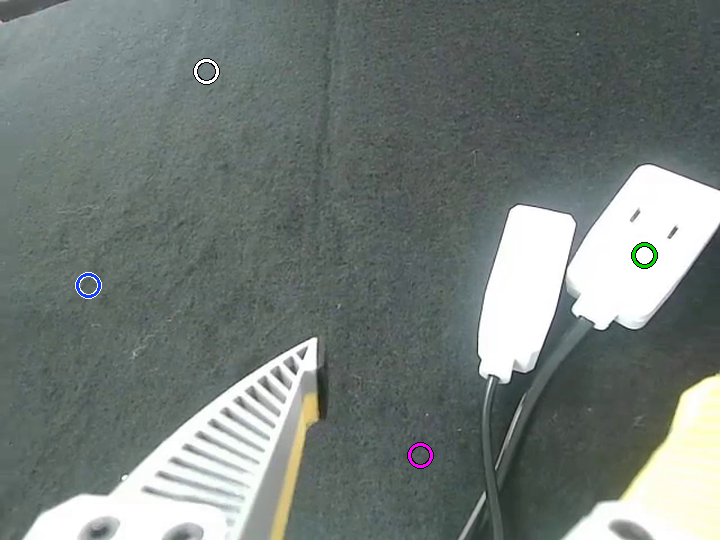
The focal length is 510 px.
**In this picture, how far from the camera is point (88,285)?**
25.1 centimeters.

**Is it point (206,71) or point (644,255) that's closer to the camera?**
Point (644,255).

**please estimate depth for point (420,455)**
17.3 centimeters.

